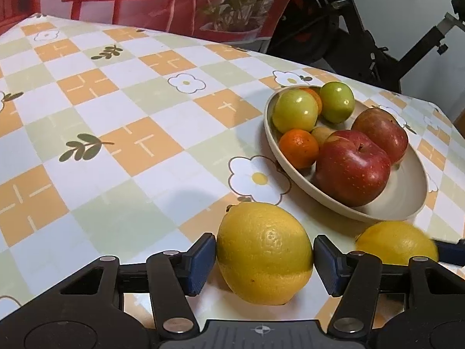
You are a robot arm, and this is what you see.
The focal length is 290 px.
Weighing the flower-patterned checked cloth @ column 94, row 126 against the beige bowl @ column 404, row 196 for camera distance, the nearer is the flower-patterned checked cloth.
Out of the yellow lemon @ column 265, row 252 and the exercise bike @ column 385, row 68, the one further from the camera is the exercise bike.
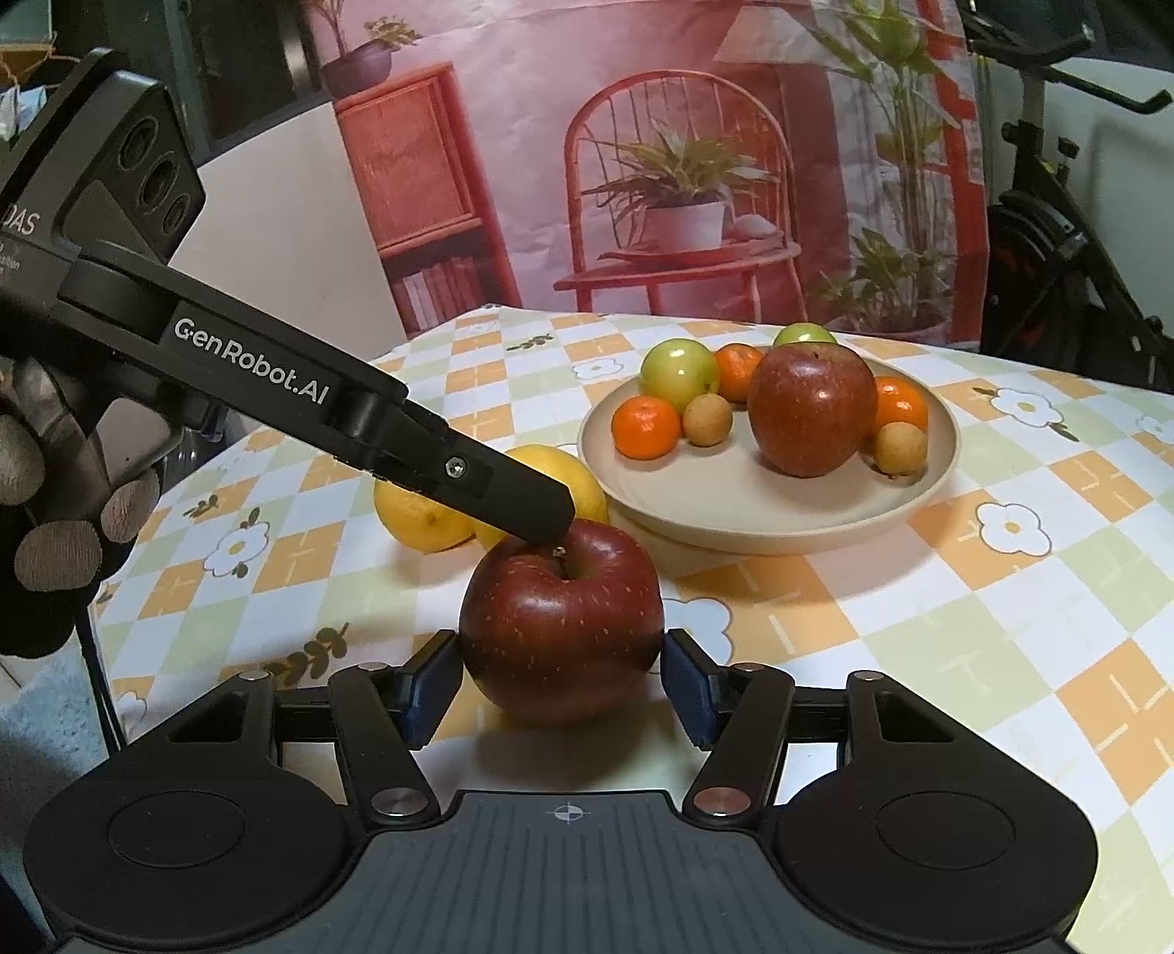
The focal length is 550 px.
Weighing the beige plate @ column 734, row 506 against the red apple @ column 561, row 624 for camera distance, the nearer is the red apple.
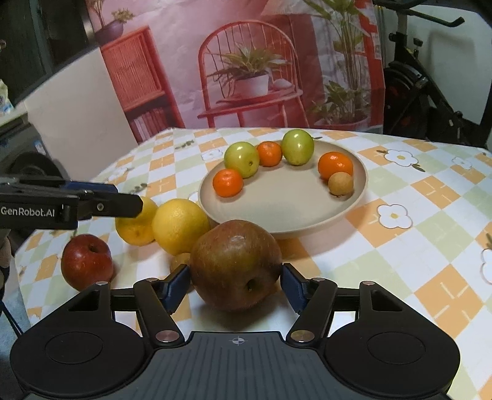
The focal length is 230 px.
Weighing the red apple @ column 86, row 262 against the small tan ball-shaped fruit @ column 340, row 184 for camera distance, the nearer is the red apple.
